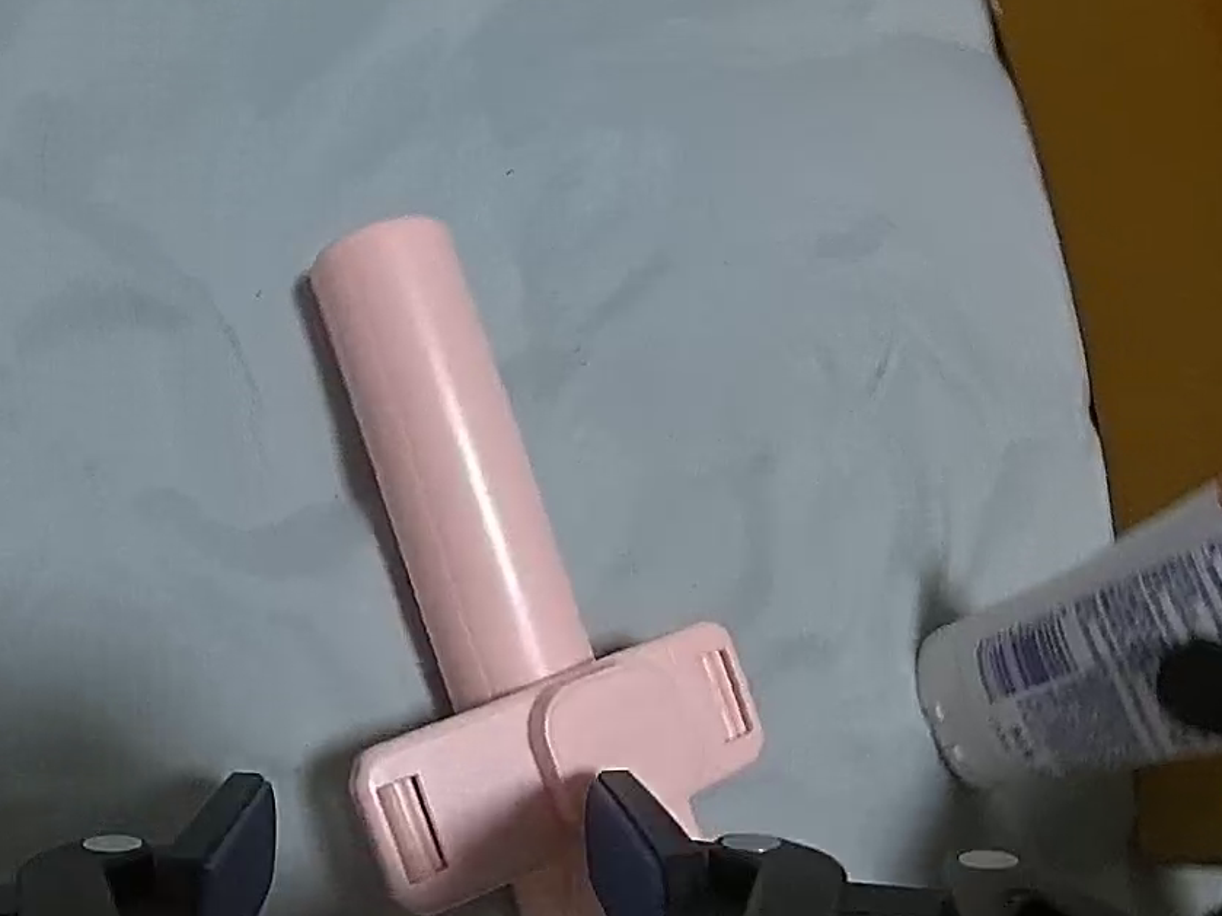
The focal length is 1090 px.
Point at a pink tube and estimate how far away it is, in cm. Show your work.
Location: (404, 326)
Opposite edges: (370, 228), (524, 686)
Apparent size = √((524 - 370)² + (686 - 228)²) = 483 px
Actual size ≈ 7.9 cm
Depth = focal length · actual size / apparent size = 1090 · 7.9 / 483 = 17.8 cm
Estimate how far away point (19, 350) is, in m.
0.16
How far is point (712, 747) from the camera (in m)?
0.18
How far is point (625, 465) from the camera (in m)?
0.20
